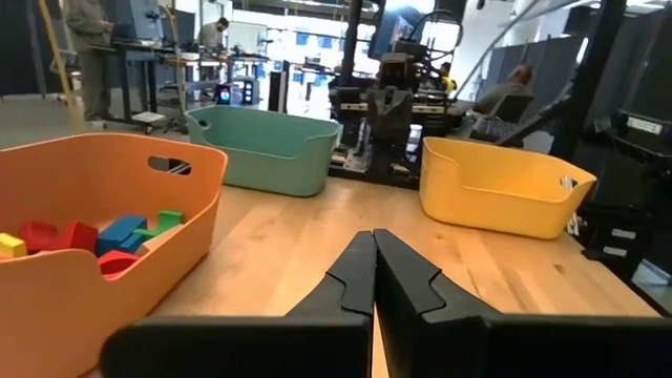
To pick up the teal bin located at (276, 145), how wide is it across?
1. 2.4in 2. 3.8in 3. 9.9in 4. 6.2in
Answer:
3.
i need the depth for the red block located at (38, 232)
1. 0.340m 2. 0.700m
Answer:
1.
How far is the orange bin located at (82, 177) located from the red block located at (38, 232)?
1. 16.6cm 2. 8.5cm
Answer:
2.
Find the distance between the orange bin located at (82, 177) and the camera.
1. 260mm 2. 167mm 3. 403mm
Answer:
3.
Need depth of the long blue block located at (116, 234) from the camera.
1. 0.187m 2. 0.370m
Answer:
2.
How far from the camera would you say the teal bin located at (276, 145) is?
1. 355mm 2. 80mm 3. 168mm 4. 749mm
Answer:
4.
